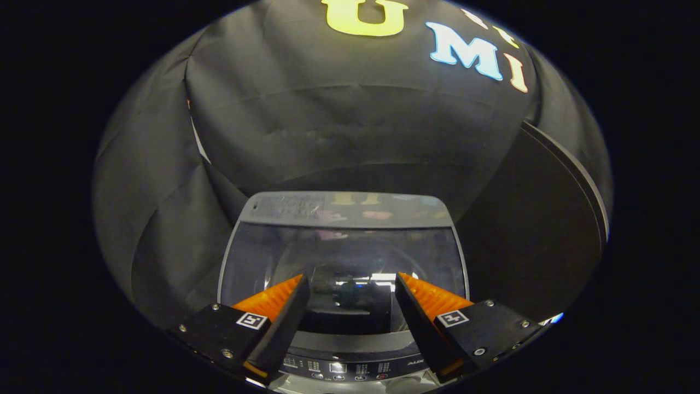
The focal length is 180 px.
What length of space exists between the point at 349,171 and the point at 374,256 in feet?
1.703

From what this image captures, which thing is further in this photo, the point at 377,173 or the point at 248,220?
the point at 377,173

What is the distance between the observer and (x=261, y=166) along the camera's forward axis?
573 mm

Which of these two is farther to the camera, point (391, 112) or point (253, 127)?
point (391, 112)

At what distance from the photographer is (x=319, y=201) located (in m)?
0.311

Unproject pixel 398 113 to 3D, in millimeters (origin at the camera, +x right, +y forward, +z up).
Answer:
(163, 562, 383)

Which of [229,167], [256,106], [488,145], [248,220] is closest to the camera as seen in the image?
[248,220]

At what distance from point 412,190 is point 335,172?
1.248 feet

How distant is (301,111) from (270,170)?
0.267 metres

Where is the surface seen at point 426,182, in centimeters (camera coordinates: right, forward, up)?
(34.2, 79.9, 12.0)

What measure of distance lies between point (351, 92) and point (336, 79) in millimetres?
78

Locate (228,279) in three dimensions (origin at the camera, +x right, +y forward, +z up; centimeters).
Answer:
(-17.8, 18.7, -12.2)

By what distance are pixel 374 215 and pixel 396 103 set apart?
51.1 cm

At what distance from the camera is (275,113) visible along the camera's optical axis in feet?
1.530

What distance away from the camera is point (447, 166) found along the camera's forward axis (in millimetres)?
736

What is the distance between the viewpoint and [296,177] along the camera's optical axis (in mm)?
665

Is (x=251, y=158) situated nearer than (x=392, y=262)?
No

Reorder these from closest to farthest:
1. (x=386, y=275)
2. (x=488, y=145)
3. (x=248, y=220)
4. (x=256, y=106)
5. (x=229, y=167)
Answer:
(x=386, y=275) < (x=248, y=220) < (x=256, y=106) < (x=229, y=167) < (x=488, y=145)

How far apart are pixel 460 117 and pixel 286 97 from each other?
0.664 metres

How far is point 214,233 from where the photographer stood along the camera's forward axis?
0.506 meters

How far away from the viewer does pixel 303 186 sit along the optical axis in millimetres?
710

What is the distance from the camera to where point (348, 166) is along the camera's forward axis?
2.282 ft

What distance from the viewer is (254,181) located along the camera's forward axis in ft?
1.995
